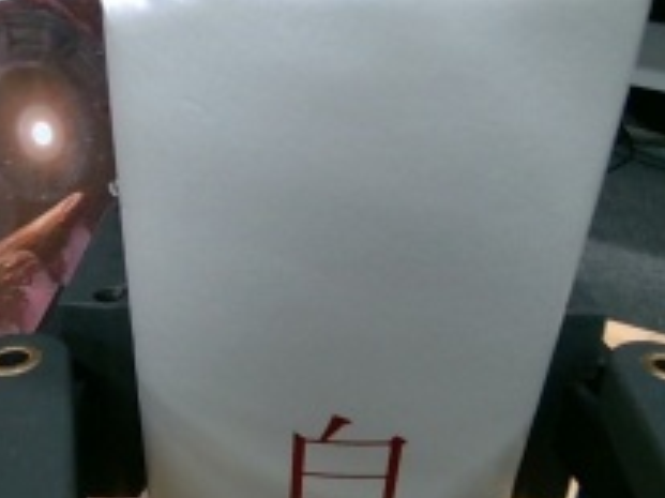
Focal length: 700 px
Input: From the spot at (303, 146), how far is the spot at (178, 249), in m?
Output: 0.015 meters
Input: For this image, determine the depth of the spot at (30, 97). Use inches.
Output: 9.5 inches
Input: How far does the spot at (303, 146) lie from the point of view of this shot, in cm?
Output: 5.4 centimeters
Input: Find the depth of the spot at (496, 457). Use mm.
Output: 75 millimeters
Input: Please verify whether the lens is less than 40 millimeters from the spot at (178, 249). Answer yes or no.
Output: no
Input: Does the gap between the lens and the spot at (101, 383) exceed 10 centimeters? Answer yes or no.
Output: no
